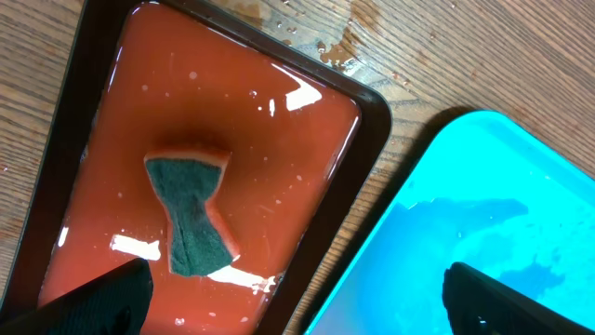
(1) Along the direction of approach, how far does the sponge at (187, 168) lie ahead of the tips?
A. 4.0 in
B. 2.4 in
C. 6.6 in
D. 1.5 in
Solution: A.
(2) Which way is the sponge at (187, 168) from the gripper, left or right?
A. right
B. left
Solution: B.
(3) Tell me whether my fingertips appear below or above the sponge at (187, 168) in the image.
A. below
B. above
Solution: A.
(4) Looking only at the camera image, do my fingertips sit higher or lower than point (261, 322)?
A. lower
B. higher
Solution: B.
